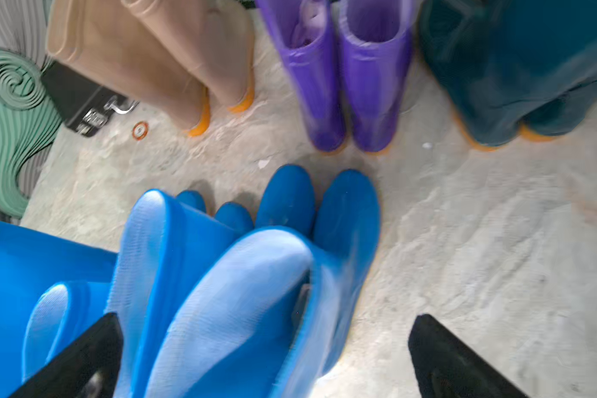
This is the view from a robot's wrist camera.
**Does the TCP fall short of the beige boot @ 100,41 after 24 cm along its heading?
1. Yes
2. No**
1

**Left or right of the gripper: the beige boot @ 100,41?
1. right
2. left**
2

**Which direction along the image's vertical axis must the gripper shift to point at the beige boot @ 100,41?
1. down
2. up**
2

